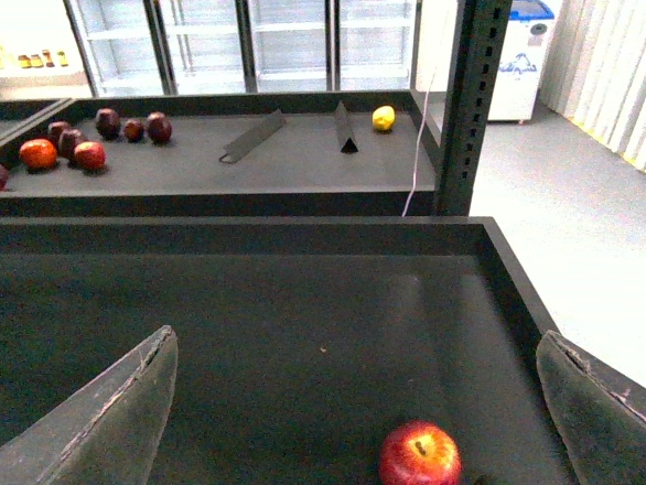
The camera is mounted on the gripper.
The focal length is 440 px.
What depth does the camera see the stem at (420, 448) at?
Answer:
427 millimeters
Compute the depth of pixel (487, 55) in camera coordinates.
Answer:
645 millimeters
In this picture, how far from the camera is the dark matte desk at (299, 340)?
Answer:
644 millimeters
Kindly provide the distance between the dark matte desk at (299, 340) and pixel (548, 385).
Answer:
567 millimeters
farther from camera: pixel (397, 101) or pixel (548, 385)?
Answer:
Pixel (397, 101)
